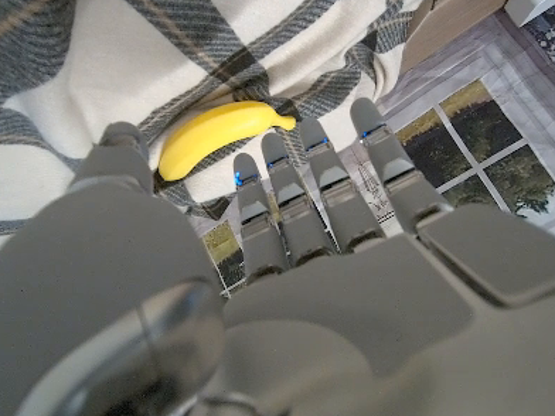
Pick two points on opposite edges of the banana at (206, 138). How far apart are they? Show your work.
Physical size ≈ 13.4 cm
Edges: (160, 159), (274, 109)
Apparent size = √((274 − 160)² + (159 − 109)²) = 124 px
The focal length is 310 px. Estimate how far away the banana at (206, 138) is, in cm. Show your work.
Distance = focal length × physical size / apparent size = 310 × 13.4 / 124 = 33.5 cm
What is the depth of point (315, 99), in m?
0.356
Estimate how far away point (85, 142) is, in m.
0.250
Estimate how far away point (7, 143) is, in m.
0.245
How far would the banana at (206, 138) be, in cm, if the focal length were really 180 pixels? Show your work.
Distance = focal length × physical size / apparent size = 180 × 13.4 / 124 = 19.5 cm
